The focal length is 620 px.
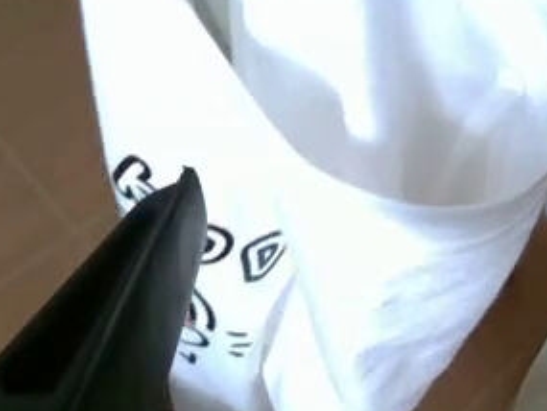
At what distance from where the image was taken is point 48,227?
4.585ft

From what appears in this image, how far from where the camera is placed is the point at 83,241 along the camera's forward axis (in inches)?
54.01

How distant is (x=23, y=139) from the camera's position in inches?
58.90

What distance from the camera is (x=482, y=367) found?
116.9cm

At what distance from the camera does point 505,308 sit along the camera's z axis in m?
1.207
